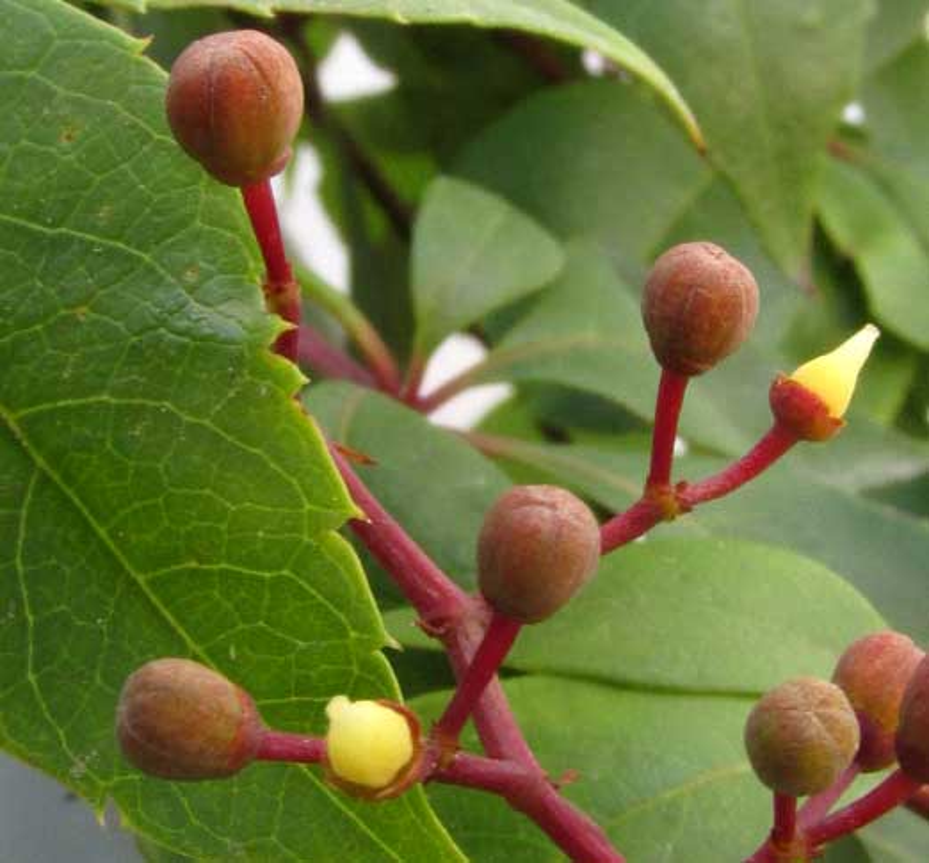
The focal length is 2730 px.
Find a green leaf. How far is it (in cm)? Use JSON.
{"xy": [696, 618], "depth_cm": 13.9}
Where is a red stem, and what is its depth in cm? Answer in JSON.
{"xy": [461, 650], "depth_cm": 11.8}
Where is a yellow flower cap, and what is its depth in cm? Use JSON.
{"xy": [367, 742], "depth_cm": 10.6}
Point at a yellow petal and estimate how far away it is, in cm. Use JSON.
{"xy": [837, 371], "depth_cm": 11.8}
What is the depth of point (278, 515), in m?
0.116
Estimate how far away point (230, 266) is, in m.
0.116
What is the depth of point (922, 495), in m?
0.187
